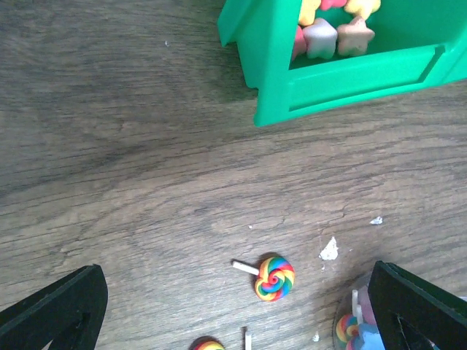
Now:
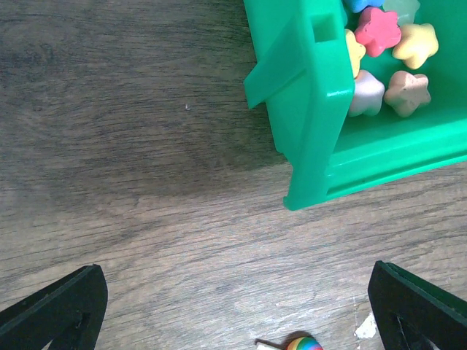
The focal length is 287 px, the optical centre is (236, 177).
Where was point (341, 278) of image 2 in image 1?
[306, 205]
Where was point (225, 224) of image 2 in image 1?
[202, 151]
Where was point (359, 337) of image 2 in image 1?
[323, 258]
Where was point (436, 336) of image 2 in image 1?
on the gripper
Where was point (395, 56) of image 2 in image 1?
[346, 10]
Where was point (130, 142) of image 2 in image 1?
[114, 72]
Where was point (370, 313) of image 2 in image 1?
[332, 237]
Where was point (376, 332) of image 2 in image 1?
[338, 255]
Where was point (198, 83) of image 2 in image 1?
[177, 23]
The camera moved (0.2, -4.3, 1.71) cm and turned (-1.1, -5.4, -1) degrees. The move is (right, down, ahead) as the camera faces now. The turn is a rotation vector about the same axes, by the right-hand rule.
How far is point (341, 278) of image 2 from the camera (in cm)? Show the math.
Same point in image 1: (306, 205)
Lens distortion: small
Corrected for the turn = (306, 205) rotated by (1.1, 5.4, 1) degrees = (335, 202)
Parallax in y = 202 − 278 = -76 px
Pixels from centre = 202 − 177 = 25 px
Depth = (focal length × move down − pixels from centre × move ahead) / parallax = (287 × (-4.3) − 25 × 1.71) / (-76) = (-1234.1 − 42.75) / (-76) = -1276.85 / (-76) = 16.8 cm
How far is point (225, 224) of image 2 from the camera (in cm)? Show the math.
Same point in image 1: (202, 151)
Lens distortion: small
Corrected for the turn = (202, 151) rotated by (1.1, 5.4, 1) degrees = (230, 145)
Parallax in y = 145 − 224 = -79 px
Pixels from centre = 145 − 177 = -32 px
Depth = (focal length × move down − pixels from centre × move ahead) / parallax = (287 × (-4.3) − (-32) × 1.71) / (-79) = (-1234.1 − (-54.72)) / (-79) = -1179.38 / (-79) = 14.9 cm
